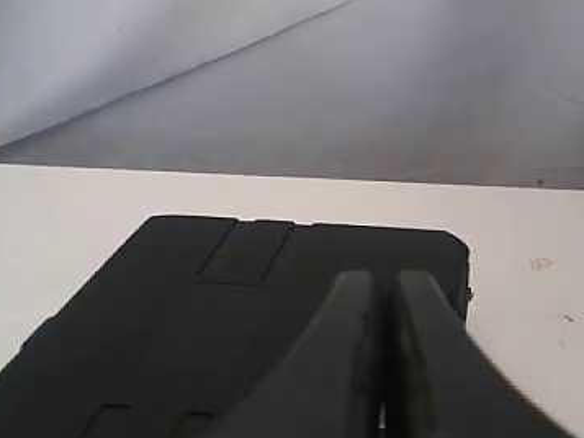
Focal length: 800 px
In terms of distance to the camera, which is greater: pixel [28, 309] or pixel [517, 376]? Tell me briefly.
pixel [28, 309]
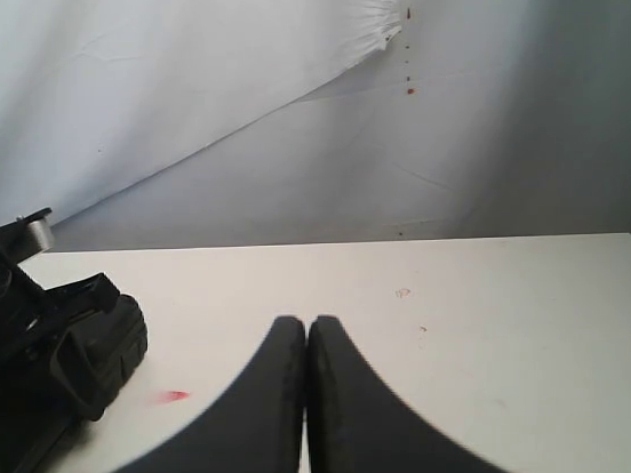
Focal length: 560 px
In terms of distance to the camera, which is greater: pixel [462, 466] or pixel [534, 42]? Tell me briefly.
pixel [534, 42]
